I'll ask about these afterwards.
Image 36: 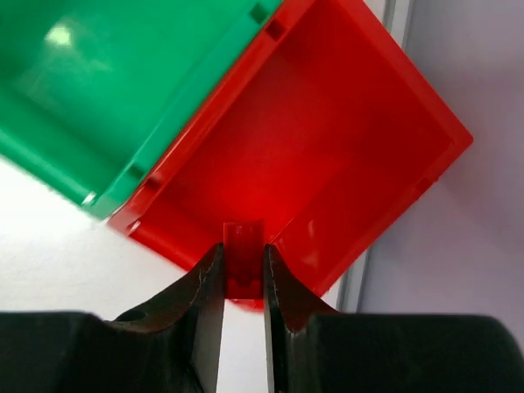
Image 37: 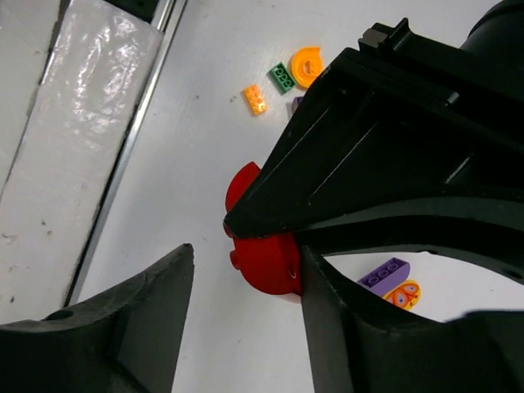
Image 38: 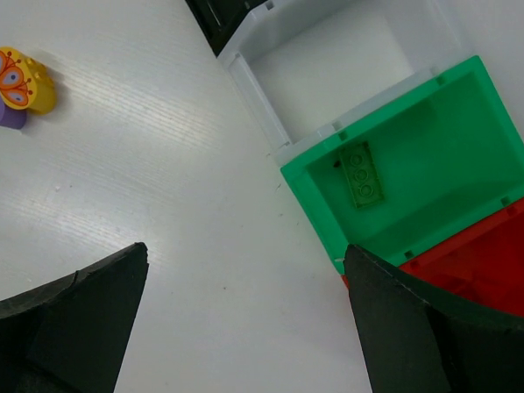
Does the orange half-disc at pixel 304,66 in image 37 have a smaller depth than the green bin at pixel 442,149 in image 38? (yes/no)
no
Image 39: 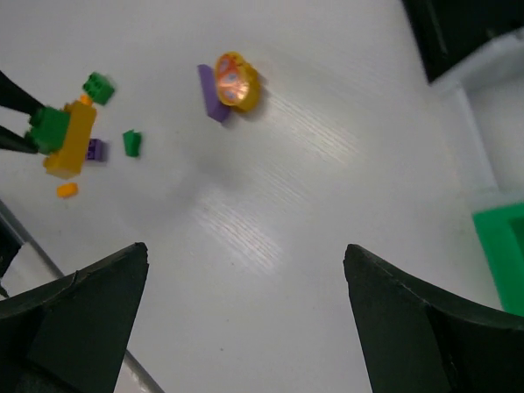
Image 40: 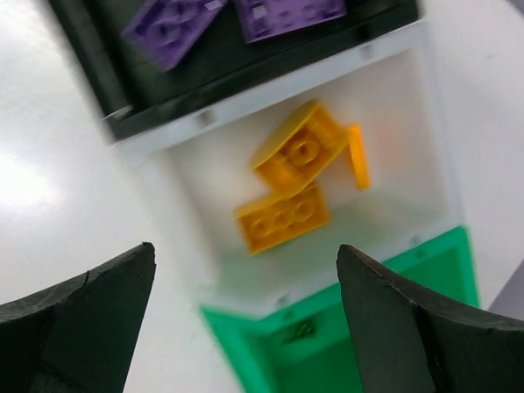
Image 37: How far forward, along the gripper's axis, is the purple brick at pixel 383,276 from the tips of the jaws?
5.4 inches
